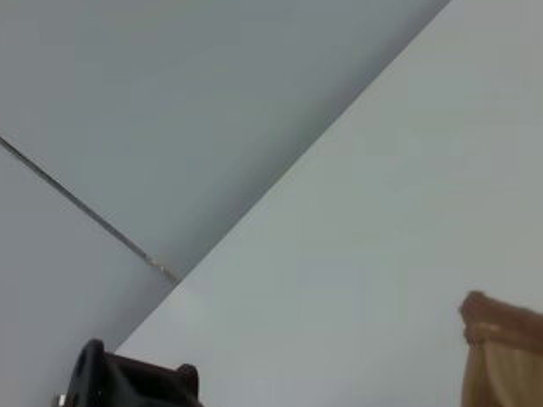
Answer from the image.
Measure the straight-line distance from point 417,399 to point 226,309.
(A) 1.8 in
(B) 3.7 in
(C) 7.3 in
C
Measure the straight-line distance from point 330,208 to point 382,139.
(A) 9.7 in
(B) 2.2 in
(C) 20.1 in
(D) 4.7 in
B
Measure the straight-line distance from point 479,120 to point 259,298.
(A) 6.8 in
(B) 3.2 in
A
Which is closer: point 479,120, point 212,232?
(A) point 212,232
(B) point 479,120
B
